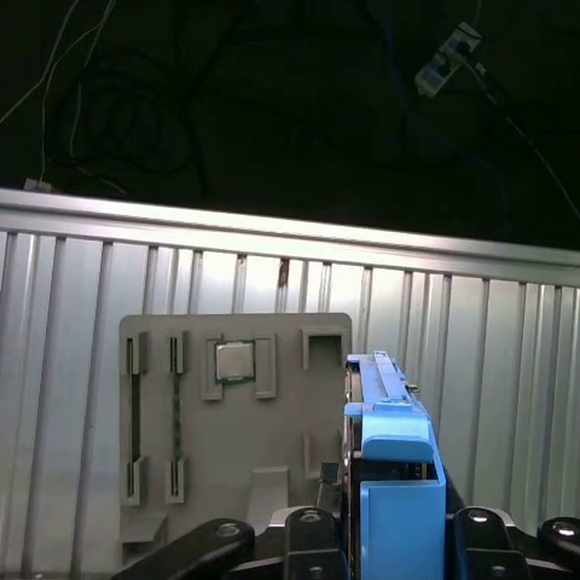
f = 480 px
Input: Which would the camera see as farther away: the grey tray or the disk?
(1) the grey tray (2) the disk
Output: (1) the grey tray
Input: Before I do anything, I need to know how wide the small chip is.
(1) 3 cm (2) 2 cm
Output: (1) 3 cm
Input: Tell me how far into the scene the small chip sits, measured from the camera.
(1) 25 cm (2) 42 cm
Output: (2) 42 cm
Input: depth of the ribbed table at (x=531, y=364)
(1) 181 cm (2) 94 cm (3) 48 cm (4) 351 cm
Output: (3) 48 cm
